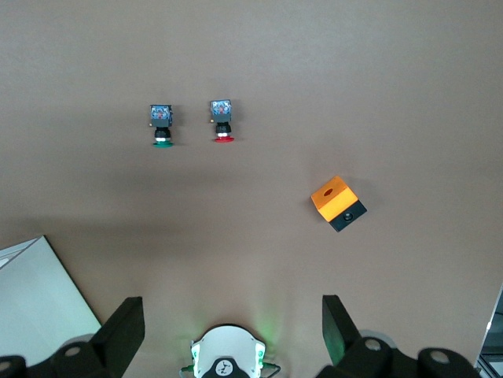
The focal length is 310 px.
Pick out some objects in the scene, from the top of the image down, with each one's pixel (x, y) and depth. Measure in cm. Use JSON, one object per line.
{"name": "orange and black block", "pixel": [336, 202], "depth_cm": 57.1}
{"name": "white panel", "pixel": [42, 308], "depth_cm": 59.4}

